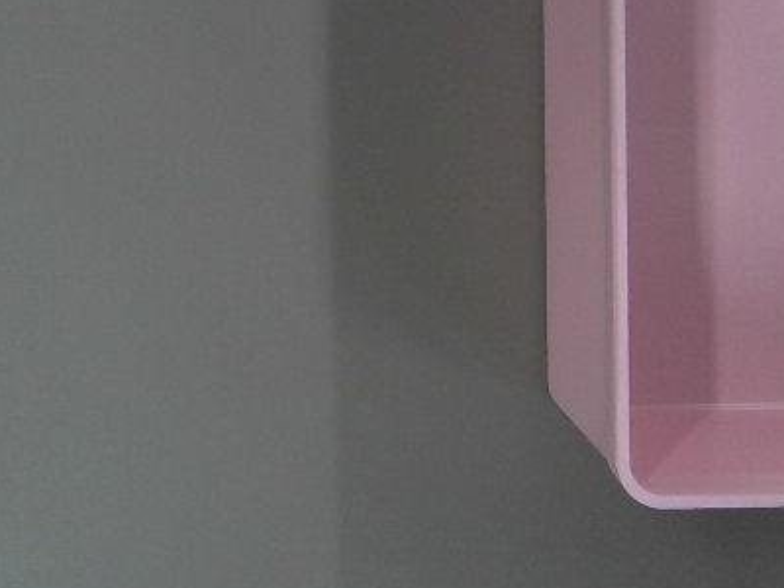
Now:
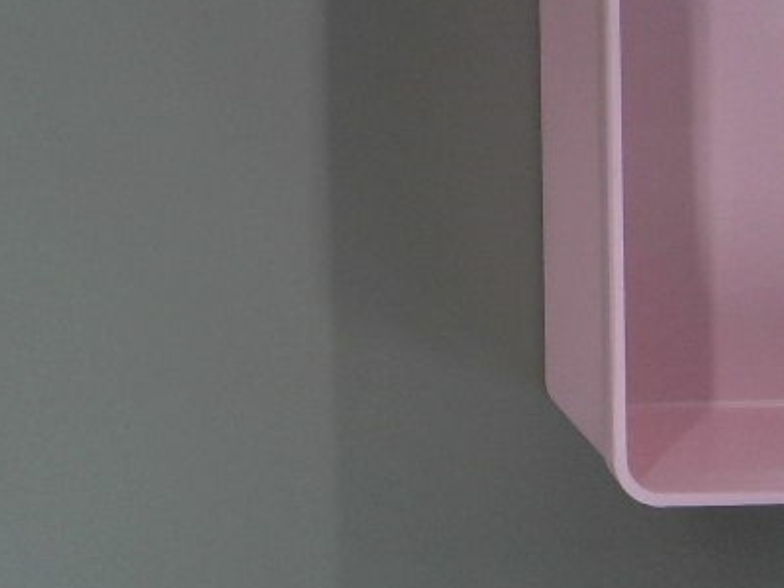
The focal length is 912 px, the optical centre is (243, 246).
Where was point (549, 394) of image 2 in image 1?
[552, 397]
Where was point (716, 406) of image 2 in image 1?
[718, 408]
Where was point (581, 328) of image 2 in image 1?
[584, 329]
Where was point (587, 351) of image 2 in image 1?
[589, 353]
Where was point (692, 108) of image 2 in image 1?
[696, 110]
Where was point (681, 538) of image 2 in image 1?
[682, 540]
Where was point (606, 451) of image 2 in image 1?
[609, 454]
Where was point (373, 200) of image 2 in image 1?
[375, 201]
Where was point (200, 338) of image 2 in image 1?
[202, 337]
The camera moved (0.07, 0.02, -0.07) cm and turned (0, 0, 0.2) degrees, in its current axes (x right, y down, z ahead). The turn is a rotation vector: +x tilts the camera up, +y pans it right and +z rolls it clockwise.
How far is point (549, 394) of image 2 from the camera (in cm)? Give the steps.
Match in image 1: (552, 397)
Lens distortion: small
With the camera's turn undone = (552, 397) rotated by (0, 0, -0.2) degrees = (553, 396)
Disparity in x = 553 − 549 = 4 px, too small to triangulate
Depth by eye ≈ 38.0 cm
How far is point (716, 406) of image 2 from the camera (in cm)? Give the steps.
Match in image 1: (718, 408)
Lens distortion: small
With the camera's turn undone = (718, 408) rotated by (0, 0, -0.2) degrees = (719, 406)
Disparity in x = 719 − 716 = 3 px, too small to triangulate
Depth by eye ≈ 37.7 cm
